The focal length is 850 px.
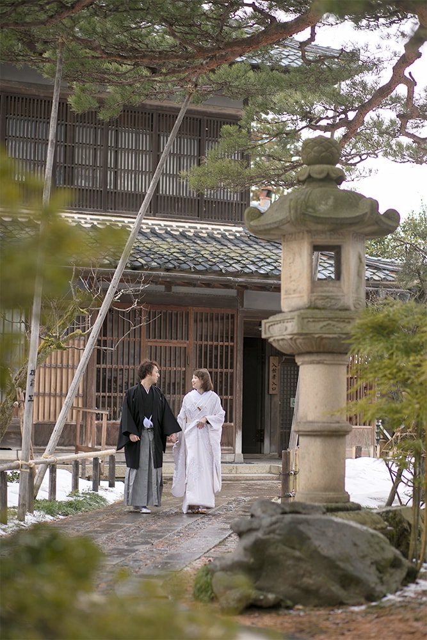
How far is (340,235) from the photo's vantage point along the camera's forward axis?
6.28 metres

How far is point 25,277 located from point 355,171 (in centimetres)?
962

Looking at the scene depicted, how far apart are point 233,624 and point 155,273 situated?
1115cm

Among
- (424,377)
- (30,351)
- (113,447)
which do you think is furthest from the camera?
(113,447)

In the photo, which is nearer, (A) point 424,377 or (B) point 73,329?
(A) point 424,377

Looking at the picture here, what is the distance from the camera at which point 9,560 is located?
8.80ft

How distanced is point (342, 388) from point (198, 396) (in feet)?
13.4

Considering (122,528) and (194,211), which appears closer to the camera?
(122,528)

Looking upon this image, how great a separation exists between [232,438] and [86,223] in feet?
14.8

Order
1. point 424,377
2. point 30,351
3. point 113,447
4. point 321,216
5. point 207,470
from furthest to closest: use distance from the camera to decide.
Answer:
point 113,447 > point 207,470 > point 30,351 > point 321,216 > point 424,377

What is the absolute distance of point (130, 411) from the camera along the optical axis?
32.1 feet

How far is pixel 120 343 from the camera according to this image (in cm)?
1439

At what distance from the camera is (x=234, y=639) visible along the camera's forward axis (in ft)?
8.05

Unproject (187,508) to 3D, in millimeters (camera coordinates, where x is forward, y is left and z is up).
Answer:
(9711, 301, -2162)

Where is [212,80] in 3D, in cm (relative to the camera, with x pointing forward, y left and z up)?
(955, 1, 270)

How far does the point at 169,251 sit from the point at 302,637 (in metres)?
10.2

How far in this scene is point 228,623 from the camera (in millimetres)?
2344

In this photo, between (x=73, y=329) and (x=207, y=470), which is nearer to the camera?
(x=207, y=470)

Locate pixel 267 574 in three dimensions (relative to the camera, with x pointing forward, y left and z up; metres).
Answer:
(4.91, -0.31, -1.48)

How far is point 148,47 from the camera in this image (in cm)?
818

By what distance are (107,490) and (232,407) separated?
160 inches

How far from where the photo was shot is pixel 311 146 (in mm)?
6441

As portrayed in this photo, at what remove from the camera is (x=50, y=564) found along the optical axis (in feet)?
8.74
